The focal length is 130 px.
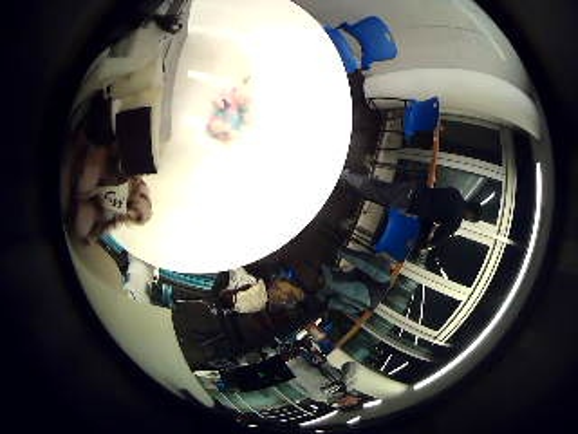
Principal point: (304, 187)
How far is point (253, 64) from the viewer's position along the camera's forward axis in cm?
29.8

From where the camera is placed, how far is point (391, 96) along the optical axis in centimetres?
144.6

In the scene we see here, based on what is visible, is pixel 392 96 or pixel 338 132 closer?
pixel 338 132

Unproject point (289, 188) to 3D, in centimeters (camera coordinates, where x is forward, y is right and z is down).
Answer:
(47.2, -5.6, 1.9)

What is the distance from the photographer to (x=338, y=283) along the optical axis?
3.558ft

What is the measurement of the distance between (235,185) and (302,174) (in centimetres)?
23.3

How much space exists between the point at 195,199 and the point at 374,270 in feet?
4.81

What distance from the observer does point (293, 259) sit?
157.2 cm

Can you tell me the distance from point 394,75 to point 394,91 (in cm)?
25.2

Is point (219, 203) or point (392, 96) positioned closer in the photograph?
point (219, 203)

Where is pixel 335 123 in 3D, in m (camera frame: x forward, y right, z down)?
(0.537, 0.122, -0.251)

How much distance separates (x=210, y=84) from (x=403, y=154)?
2972 millimetres

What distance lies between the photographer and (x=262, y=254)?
45.6 centimetres

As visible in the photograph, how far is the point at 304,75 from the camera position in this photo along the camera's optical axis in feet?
1.32

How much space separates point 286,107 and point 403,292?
14.419 ft

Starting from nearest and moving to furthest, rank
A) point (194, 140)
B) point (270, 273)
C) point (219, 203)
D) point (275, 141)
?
point (194, 140) < point (219, 203) < point (275, 141) < point (270, 273)

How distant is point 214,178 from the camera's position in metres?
0.32

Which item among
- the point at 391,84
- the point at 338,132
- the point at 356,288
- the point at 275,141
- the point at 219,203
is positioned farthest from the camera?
the point at 391,84

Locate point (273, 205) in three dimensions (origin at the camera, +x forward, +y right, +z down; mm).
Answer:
(446, -109, 73)

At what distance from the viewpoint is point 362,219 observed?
2.50 m

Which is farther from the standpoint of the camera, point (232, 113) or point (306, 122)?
point (306, 122)

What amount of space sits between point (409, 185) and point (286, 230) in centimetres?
126.9

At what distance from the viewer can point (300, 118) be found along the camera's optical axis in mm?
437
